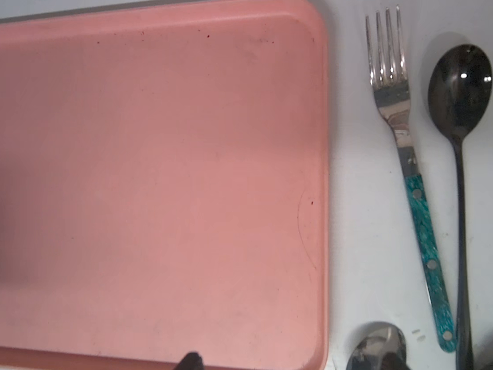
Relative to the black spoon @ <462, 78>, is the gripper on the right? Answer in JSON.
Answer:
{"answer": false}
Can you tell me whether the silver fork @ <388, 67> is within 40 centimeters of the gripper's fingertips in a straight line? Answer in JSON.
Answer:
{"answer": true}
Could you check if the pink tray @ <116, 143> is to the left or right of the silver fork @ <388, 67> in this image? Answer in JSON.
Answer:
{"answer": "left"}
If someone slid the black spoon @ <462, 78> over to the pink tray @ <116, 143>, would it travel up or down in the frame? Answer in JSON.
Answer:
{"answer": "down"}
